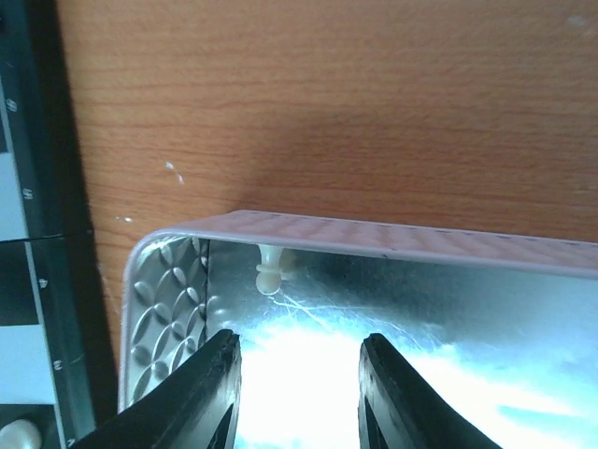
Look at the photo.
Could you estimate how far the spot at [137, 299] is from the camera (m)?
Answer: Maybe 0.090 m.
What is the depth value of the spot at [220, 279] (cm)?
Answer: The camera is 13.3 cm from the spot at [220, 279].
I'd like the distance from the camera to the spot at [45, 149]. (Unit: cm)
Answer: I'd say 12.9 cm.
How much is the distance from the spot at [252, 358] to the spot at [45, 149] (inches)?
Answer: Looks like 4.2 in.
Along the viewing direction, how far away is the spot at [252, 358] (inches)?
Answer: Depth: 5.3 in.
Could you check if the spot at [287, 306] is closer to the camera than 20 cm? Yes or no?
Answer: Yes
